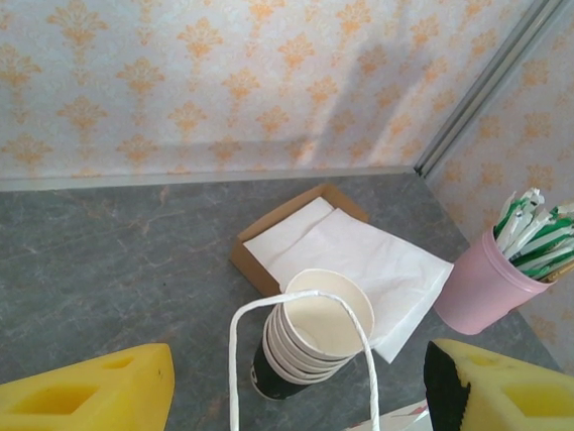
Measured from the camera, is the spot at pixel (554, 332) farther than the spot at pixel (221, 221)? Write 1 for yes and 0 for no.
1
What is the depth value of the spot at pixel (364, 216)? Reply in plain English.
The spot at pixel (364, 216) appears at a camera distance of 64.8 cm.
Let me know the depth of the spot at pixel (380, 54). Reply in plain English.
The spot at pixel (380, 54) has a depth from the camera of 64.2 cm.
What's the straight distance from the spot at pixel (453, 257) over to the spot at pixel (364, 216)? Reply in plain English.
The estimated distance from the spot at pixel (364, 216) to the spot at pixel (453, 257) is 21.8 cm.
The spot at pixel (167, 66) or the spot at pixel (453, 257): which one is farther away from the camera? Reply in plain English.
From the camera's viewpoint, the farther of the spot at pixel (167, 66) and the spot at pixel (453, 257) is the spot at pixel (453, 257).
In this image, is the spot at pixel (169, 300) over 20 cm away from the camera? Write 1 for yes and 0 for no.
1
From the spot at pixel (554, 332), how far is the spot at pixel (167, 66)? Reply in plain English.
distance from the spot at pixel (554, 332) to the spot at pixel (167, 66) is roughly 78.9 cm
